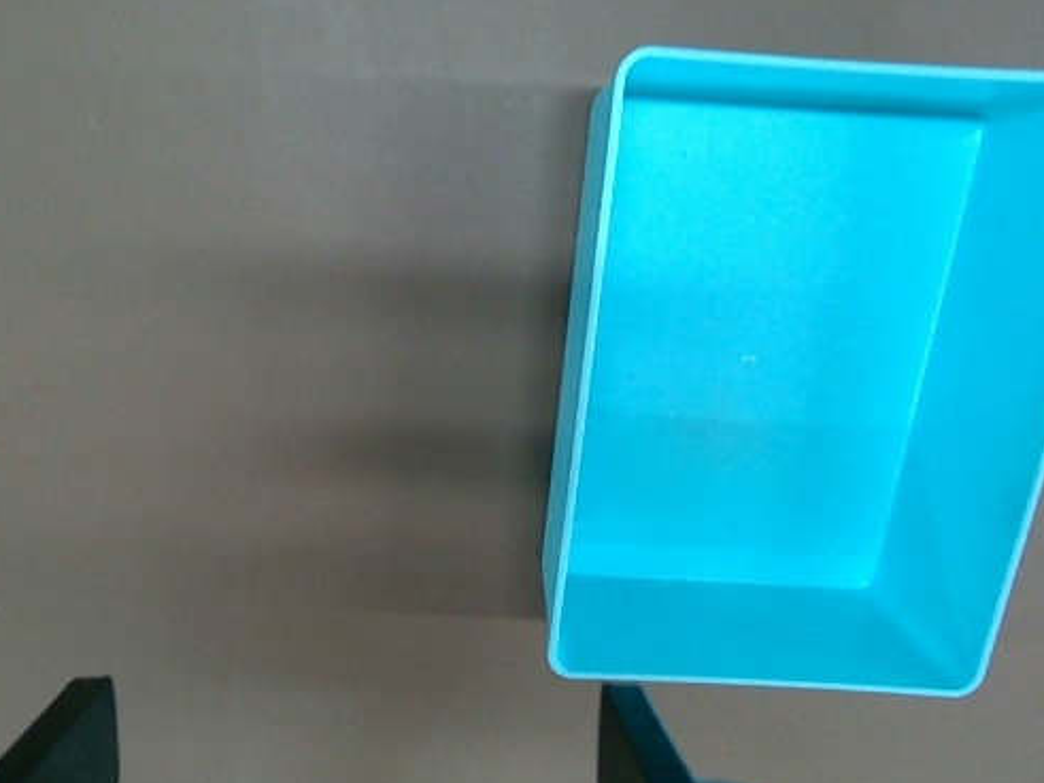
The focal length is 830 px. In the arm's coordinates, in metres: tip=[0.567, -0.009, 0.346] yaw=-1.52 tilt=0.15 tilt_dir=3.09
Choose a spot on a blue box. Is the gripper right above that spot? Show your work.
Blue box: pixel (828, 332)
Where the gripper would land: (404, 354)
Offset right in the picture: about 0.256 m
Offset up in the picture: about 0.011 m
Picture right, in the arm's axes = (cos(yaw), sin(yaw)) = (cos(-1.52), sin(-1.52)) = (0.051, -0.999)
Picture up, in the arm's axes = (-sin(yaw), cos(yaw)) = (0.999, 0.051)
Move = offset right * picture right + offset up * picture up = 0.256 * (0.051, -0.999) + 0.011 * (0.999, 0.051) = (0.024, -0.255) m
Goal = tip + move = (0.567, -0.009) + (0.024, -0.255) = (0.591, -0.264) m
Length of the move = sqrt(0.024^2 + (-0.255)^2) = 0.256 m
Lined up (within 0.02 m)? 0.256 >= 0.02, so no
